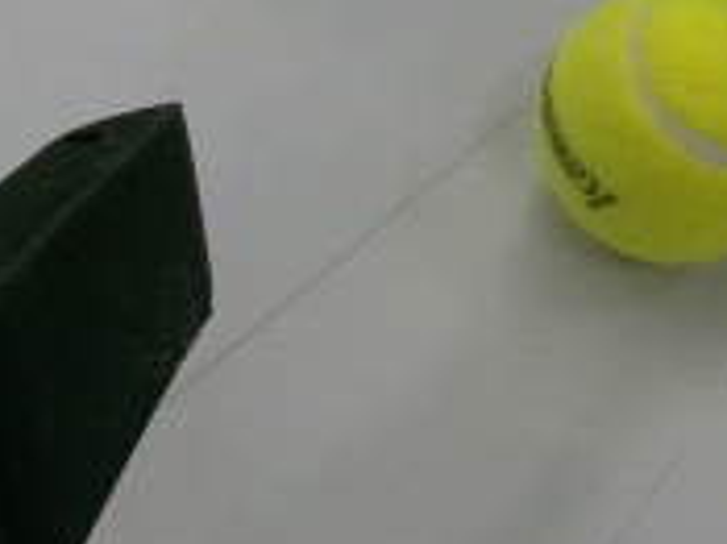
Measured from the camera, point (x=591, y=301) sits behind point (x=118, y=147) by 127 mm.
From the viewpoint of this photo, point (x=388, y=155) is 244 mm away.
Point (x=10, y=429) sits 74 mm from the camera.
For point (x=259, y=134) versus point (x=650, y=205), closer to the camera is point (x=650, y=205).
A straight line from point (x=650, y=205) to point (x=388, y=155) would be 81 mm long.
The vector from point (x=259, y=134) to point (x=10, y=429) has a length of 181 mm.
